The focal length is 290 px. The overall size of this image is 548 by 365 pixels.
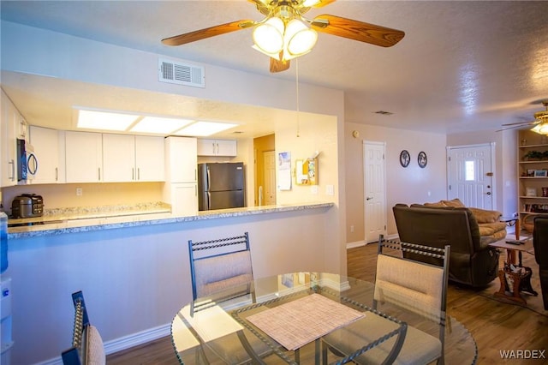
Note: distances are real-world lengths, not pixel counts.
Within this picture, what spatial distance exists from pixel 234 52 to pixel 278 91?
75 cm

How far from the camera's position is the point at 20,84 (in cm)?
208

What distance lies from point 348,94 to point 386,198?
10.5ft

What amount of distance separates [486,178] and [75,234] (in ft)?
26.1

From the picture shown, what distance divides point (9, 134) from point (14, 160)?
28cm

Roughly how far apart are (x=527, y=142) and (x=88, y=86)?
8.67 m

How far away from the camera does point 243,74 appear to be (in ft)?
9.05

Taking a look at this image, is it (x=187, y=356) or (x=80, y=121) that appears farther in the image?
(x=80, y=121)

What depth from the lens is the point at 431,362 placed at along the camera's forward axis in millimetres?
1464

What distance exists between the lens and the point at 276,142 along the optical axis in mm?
4449

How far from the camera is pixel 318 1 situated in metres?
1.27

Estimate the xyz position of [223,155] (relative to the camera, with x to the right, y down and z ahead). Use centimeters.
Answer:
(-91, -49, 531)

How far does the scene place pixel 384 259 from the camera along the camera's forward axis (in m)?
2.01

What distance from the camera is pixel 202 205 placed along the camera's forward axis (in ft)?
16.0

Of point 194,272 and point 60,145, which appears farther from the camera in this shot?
point 60,145

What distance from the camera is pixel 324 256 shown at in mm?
3615

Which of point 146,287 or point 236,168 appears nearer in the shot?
point 146,287

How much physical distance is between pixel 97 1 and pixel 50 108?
5.19 ft

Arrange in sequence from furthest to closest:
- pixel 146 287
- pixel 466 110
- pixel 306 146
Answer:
1. pixel 466 110
2. pixel 306 146
3. pixel 146 287

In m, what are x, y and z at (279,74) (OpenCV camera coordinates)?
(0.05, -1.06, 2.86)

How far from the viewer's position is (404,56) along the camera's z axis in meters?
2.52

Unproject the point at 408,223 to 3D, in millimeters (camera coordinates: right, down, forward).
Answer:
(1714, 520, 3721)

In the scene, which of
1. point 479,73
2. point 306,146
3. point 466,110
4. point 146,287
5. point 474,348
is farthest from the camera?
point 466,110
